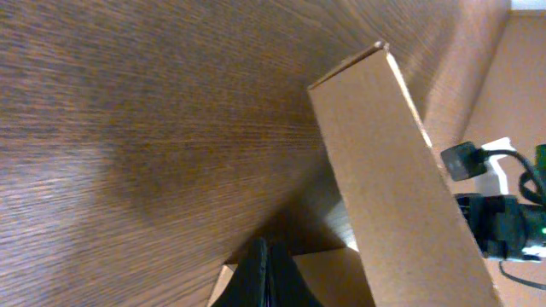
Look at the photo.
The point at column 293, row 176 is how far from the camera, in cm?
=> Roughly 17.5 cm.
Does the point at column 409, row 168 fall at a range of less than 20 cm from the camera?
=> Yes.
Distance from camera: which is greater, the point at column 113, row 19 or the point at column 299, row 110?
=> My answer is the point at column 299, row 110.
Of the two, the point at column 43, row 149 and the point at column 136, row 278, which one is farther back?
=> The point at column 136, row 278 is further away.
